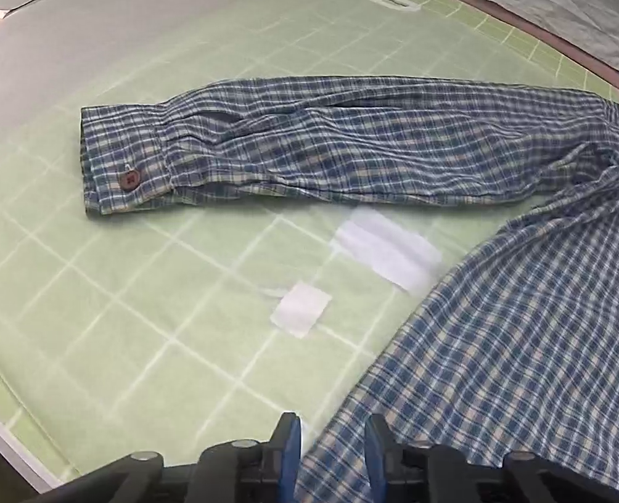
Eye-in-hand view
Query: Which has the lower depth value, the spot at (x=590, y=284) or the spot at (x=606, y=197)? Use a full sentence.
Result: In this photo, of the spot at (x=590, y=284) and the spot at (x=606, y=197), the one closer to the camera is the spot at (x=590, y=284).
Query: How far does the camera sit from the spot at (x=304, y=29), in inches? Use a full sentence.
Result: Along the camera's viewing axis, the spot at (x=304, y=29) is 16.4 inches out.
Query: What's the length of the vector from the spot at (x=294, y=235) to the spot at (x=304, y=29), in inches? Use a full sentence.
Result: Going straight from the spot at (x=294, y=235) to the spot at (x=304, y=29) covers 10.7 inches.
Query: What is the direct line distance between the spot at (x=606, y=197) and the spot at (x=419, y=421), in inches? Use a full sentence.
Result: The spot at (x=606, y=197) and the spot at (x=419, y=421) are 9.5 inches apart.
